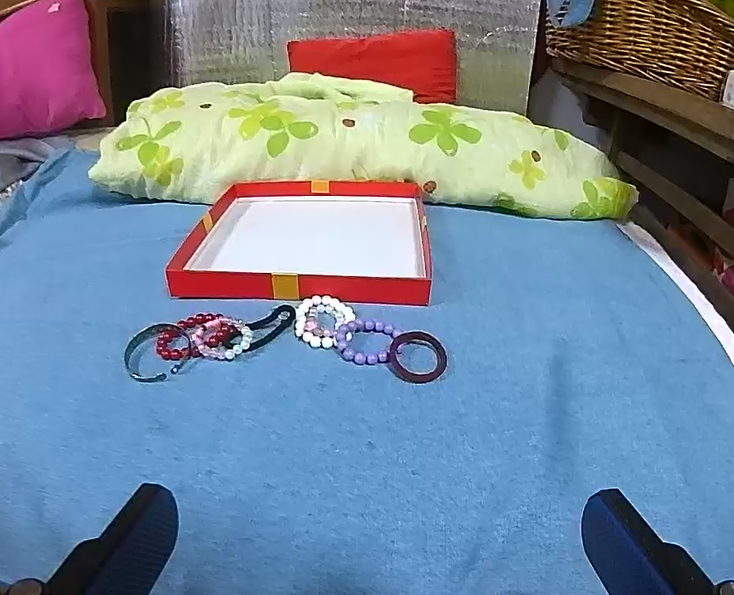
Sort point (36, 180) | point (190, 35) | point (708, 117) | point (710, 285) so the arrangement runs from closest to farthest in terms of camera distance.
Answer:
1. point (708, 117)
2. point (36, 180)
3. point (710, 285)
4. point (190, 35)

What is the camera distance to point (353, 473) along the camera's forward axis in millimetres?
316

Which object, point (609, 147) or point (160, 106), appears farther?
point (609, 147)

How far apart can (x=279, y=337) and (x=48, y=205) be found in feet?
1.96

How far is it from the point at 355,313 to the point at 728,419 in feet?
1.24

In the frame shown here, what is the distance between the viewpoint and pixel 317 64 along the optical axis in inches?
44.13

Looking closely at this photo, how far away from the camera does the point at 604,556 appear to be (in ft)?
0.29

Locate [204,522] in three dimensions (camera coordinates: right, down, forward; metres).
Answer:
(-0.109, 0.147, 0.286)

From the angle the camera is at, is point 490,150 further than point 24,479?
Yes

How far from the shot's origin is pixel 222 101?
2.444ft

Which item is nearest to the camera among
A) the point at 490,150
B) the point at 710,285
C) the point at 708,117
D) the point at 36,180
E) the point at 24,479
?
the point at 24,479

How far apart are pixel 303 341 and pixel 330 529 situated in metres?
0.17

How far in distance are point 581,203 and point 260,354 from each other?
0.54m

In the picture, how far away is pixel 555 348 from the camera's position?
0.42 meters

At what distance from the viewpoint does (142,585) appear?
8.1 centimetres

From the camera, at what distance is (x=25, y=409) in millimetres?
341

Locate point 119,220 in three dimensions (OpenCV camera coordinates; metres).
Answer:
(-0.366, -0.121, 0.656)

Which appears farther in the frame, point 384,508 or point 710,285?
point 710,285

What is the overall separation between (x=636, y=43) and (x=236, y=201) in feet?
2.46

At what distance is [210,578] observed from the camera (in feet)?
0.88

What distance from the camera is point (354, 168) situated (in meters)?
0.67

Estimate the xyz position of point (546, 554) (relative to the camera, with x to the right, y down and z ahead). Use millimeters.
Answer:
(122, 172, 281)

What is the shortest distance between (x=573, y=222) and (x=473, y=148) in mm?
193
